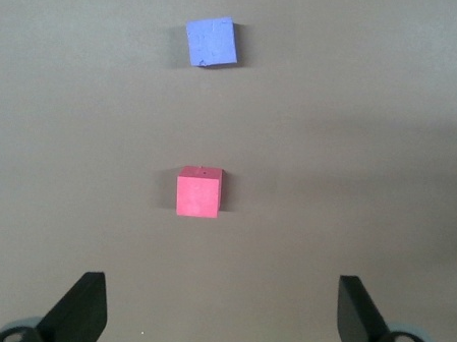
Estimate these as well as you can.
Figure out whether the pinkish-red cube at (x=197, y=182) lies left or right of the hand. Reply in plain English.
Left for the pinkish-red cube at (x=197, y=182).
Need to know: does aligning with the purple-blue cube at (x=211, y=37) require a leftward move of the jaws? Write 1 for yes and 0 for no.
1
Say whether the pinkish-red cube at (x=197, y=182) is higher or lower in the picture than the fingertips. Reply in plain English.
In the picture, the pinkish-red cube at (x=197, y=182) appears higher than the fingertips.
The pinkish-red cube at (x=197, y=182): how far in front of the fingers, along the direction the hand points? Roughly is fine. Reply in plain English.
40 centimeters more.
